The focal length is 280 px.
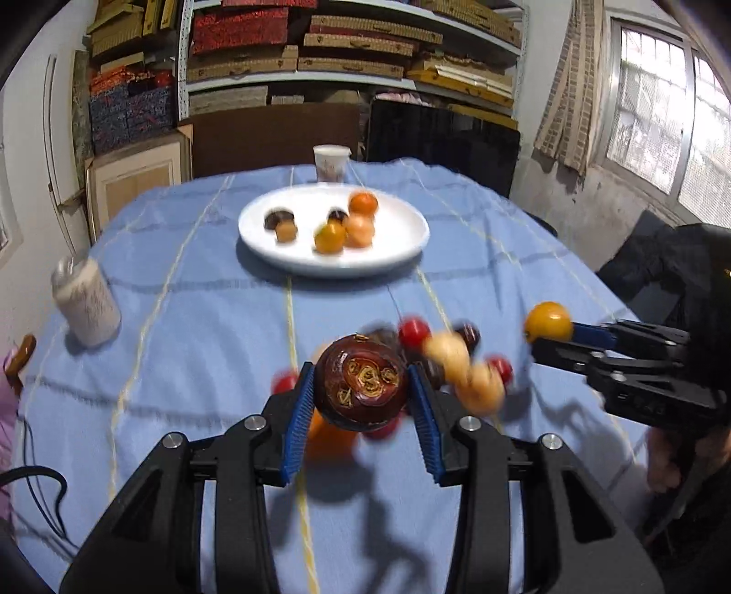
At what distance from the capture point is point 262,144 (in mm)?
1123

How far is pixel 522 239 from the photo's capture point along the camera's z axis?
444mm

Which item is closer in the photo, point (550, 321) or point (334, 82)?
point (550, 321)

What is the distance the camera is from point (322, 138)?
3.913 feet

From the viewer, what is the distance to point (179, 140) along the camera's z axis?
0.930m

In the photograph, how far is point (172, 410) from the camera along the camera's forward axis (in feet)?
0.569

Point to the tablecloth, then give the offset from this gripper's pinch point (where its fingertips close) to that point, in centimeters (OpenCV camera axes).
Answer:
[192,320], offset (-17.0, -1.6, 11.6)

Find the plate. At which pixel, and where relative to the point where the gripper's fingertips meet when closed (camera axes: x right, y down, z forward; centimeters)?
(397, 238), offset (5.2, -12.4, 25.8)

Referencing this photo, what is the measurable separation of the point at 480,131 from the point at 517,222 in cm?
117.5

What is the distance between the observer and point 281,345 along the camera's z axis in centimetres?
24.0

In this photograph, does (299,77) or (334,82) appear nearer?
(299,77)

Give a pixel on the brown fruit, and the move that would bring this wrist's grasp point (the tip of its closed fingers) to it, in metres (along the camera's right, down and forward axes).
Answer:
(360, 383), offset (0.000, -0.001, -0.019)

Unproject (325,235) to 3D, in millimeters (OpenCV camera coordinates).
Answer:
(-42, -78, 320)

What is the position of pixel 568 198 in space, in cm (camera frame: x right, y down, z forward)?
(119.1, -59.5, 121.0)

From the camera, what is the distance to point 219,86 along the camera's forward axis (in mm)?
894

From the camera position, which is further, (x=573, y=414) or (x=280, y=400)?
(x=573, y=414)

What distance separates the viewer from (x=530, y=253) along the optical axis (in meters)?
0.413

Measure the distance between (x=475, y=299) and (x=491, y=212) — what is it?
271 mm

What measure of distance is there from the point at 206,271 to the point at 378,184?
1.378ft

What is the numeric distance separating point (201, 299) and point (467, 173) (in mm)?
1581
